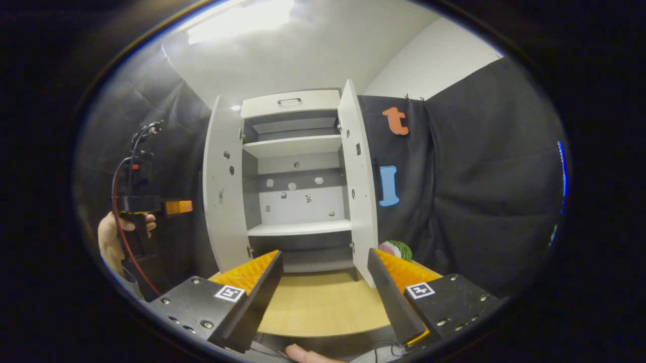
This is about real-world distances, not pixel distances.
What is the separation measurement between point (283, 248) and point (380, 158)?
0.981 m

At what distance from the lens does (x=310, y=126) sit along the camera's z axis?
927 millimetres

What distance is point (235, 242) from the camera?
0.590 metres

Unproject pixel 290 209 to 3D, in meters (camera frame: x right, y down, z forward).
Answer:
(-0.211, 0.175, 0.989)

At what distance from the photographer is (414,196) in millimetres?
1070

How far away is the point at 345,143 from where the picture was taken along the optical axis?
66.7cm

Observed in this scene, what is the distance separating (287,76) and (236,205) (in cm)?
217.5

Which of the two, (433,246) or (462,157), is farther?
(433,246)

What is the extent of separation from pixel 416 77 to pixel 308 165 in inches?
64.13

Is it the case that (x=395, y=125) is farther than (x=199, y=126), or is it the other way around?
(x=395, y=125)

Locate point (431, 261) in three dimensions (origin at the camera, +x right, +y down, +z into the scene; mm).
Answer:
(941, 758, 1044)

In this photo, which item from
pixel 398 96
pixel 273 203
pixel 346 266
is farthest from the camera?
pixel 398 96

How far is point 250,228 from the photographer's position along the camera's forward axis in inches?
30.75

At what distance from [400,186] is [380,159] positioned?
0.274 metres

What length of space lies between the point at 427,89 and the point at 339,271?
1910 mm

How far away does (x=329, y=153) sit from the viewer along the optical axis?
1.016 metres

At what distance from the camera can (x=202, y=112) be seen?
0.798m

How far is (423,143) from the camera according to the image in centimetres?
105.8

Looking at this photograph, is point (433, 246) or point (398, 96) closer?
point (433, 246)

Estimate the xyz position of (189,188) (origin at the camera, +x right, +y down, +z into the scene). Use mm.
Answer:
(-849, 20, 757)

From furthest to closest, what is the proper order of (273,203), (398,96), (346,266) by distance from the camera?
(398,96) > (273,203) > (346,266)

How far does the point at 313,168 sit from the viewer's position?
3.308 ft

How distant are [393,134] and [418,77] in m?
0.997
